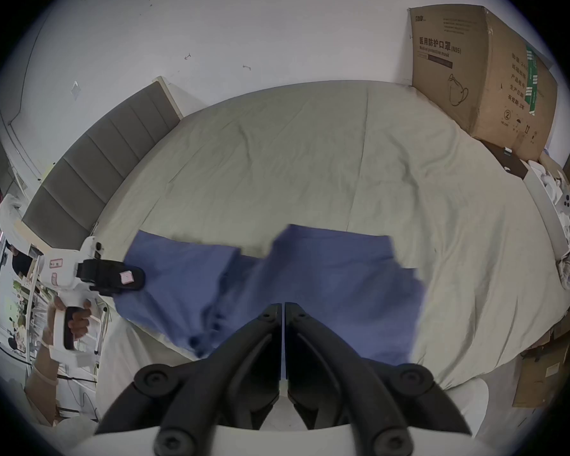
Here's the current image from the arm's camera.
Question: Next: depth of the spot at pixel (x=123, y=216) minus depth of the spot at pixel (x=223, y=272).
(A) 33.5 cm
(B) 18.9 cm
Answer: B

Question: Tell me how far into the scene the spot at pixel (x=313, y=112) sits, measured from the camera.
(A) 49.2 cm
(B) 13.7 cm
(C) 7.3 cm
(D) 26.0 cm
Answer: A

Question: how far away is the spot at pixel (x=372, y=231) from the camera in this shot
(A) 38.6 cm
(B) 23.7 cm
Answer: B

